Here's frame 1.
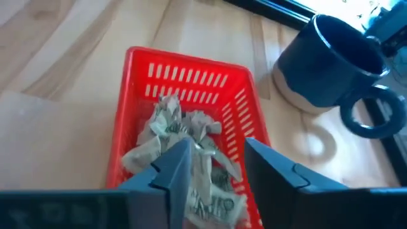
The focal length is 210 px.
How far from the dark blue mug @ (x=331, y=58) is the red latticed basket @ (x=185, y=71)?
0.156 m
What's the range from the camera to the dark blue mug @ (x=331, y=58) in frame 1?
0.218 m
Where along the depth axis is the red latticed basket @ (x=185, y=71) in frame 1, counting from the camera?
0.190 m
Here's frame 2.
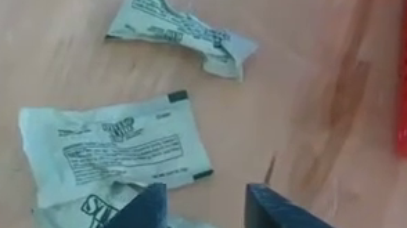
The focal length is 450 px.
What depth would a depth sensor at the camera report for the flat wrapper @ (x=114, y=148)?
0.147 m
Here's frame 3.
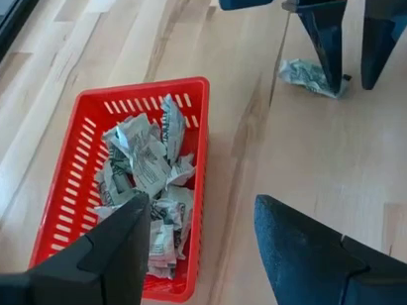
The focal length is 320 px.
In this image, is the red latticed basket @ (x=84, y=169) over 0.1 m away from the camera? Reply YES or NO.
YES
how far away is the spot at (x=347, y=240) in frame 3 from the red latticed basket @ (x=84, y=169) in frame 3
0.217 m
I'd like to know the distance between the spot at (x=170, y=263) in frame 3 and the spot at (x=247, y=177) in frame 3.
0.088 m
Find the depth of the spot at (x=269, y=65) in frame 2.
0.171 m
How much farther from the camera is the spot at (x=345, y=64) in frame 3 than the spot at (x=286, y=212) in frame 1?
0.213 m
